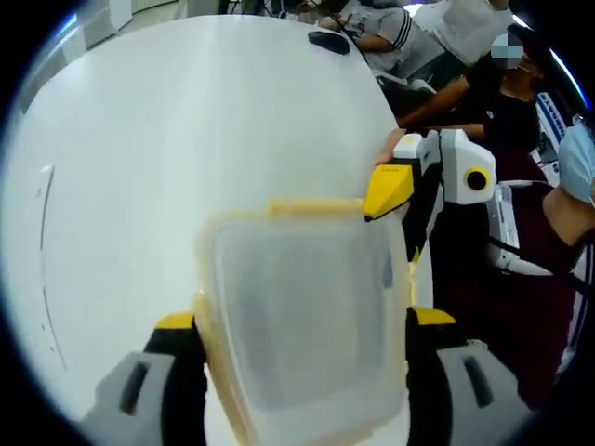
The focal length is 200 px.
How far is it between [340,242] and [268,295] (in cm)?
8.8

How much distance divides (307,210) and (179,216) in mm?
123

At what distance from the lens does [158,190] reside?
0.489 feet

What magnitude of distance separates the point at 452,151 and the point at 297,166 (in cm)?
15.7

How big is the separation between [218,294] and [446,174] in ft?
0.778

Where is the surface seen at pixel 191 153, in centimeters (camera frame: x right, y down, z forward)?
(-11.0, -6.8, 16.6)

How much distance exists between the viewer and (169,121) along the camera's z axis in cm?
16.4

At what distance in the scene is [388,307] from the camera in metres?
0.194

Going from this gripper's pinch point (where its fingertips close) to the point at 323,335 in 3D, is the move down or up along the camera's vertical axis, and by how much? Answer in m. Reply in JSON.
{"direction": "down", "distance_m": 0.061}

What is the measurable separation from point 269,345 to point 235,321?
38mm

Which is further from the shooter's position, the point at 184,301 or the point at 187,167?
the point at 187,167

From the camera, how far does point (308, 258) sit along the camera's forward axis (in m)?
0.180

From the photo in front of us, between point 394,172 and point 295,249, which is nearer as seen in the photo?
point 394,172

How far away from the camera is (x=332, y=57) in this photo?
28.1 centimetres

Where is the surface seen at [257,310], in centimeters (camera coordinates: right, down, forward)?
(-3.8, 7.8, 15.5)

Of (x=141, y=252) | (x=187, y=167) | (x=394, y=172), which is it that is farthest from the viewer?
(x=187, y=167)

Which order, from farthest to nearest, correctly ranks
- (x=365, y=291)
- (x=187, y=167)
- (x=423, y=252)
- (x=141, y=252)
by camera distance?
(x=423, y=252) > (x=365, y=291) > (x=187, y=167) > (x=141, y=252)

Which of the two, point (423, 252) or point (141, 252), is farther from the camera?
point (423, 252)

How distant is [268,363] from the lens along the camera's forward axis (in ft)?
0.476

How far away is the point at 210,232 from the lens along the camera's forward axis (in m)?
0.158

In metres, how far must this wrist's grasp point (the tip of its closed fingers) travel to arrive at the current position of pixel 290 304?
0.048

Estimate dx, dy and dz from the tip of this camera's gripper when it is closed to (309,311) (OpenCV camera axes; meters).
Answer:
(0.009, 0.033, 0.044)

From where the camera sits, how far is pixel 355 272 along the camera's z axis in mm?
191

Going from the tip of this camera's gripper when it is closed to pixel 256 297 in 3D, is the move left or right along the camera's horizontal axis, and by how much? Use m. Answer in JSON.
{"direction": "left", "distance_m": 0.037}

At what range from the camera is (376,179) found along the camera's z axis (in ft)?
0.374

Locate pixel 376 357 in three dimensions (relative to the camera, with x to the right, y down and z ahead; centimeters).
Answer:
(8.8, 15.9, 17.7)

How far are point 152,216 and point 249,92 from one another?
0.607ft
